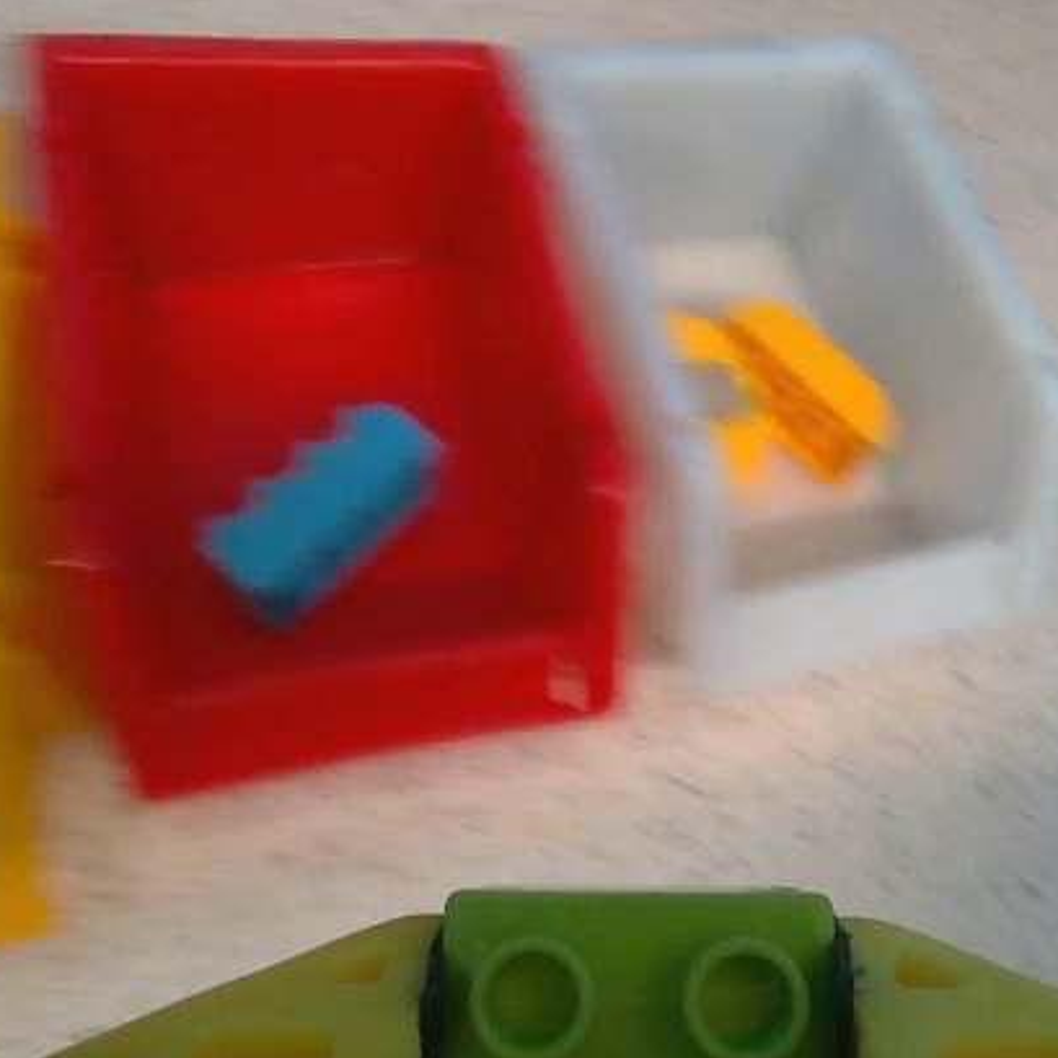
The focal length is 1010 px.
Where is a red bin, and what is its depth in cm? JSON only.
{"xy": [355, 686], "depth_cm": 23.5}
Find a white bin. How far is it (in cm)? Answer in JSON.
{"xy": [860, 596], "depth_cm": 27.6}
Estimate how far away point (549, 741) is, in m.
0.286
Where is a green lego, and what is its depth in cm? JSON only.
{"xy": [640, 1010], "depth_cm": 8.1}
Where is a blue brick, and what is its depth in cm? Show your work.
Pixel: (324, 513)
Opposite edges: (233, 587), (426, 427)
Apparent size = sqrt((426 - 233)^2 + (587 - 427)^2) = 251 px
True size: about 6.6 cm
Distance = focal length * true size / apparent size = 1010 * 6.6 / 251 = 26.6 cm
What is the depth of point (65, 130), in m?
0.236
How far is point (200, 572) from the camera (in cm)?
27.6
